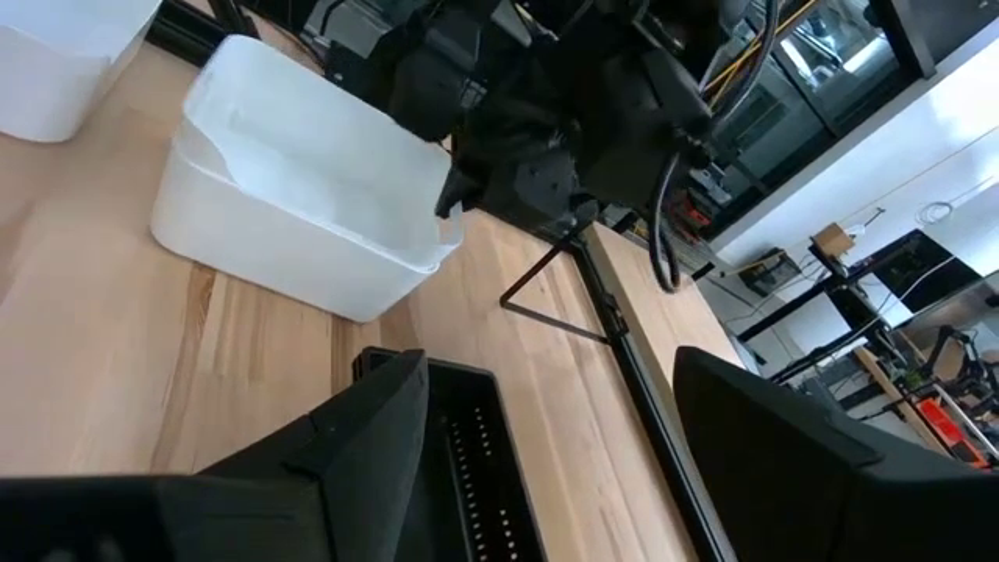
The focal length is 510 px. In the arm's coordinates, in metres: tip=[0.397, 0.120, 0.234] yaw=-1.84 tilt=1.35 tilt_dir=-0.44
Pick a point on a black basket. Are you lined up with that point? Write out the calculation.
Black basket: at (470, 517)
Where the gripper would land, going straight down: below the picture
Gap right in the picture: about 0.132 m
Gap up in the picture: about 0.106 m
Picture right, in the arm's axes = (cos(yaw), sin(yaw)) = (cos(-1.84), sin(-1.84)) = (-0.266, -0.964)
Picture up, in the arm's axes = (-sin(yaw), cos(yaw)) = (0.964, -0.266)
Move = gap right * picture right + gap up * picture up = 0.132 * (-0.266, -0.964) + 0.106 * (0.964, -0.266) = (0.067, -0.155) m
Goal = tip + move = (0.397, 0.120) + (0.067, -0.155) = (0.464, -0.035) m
Distance to move = sqrt(0.067^2 + (-0.155)^2) = 0.169 m
Lined up (within 0.02 m)? 0.169 >= 0.02, so no
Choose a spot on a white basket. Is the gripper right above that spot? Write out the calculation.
White basket: at (303, 181)
Where the gripper would land, going straight down: below the picture
Gap right in the picture: about -0.083 m
Gap up in the picture: about 0.352 m
Picture right, in the arm's axes = (cos(yaw), sin(yaw)) = (cos(-1.84), sin(-1.84)) = (-0.266, -0.964)
Picture up, in the arm's axes = (-sin(yaw), cos(yaw)) = (0.964, -0.266)
Move = gap right * picture right + gap up * picture up = -0.083 * (-0.266, -0.964) + 0.352 * (0.964, -0.266) = (0.361, -0.014) m
Goal = tip + move = (0.397, 0.120) + (0.361, -0.014) = (0.758, 0.106) m
Distance to move = sqrt(0.361^2 + (-0.014)^2) = 0.361 m
Lined up (within 0.02 m)? 0.361 >= 0.02, so no
